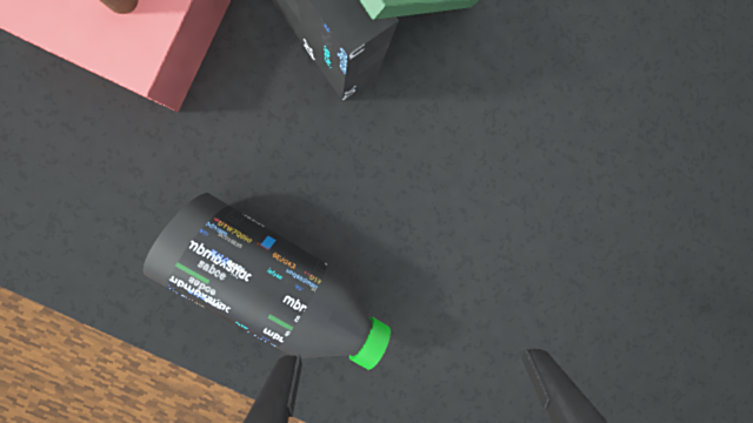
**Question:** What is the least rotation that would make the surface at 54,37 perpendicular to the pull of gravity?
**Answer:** About 0 deg.

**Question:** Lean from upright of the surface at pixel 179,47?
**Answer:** About 0 deg.

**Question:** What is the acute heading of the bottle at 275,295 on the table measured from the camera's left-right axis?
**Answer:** About 33 deg.

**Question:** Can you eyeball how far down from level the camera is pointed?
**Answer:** About 82 deg.

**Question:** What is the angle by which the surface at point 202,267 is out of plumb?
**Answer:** About 90 deg.

